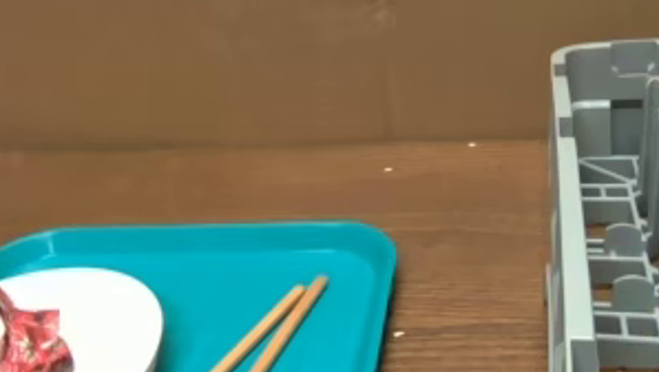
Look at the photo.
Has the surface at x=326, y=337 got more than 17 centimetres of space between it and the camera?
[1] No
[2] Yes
[2]
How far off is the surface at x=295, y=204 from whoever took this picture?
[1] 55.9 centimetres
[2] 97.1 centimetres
[1]
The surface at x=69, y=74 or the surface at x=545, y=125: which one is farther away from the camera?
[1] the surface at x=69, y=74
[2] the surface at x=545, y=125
[1]
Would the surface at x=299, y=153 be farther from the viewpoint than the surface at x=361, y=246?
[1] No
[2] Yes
[2]
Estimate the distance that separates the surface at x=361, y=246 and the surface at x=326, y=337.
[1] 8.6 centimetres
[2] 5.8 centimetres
[1]
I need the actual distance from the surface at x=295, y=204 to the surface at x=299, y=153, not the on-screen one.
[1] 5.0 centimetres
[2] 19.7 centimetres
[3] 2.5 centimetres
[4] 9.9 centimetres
[4]
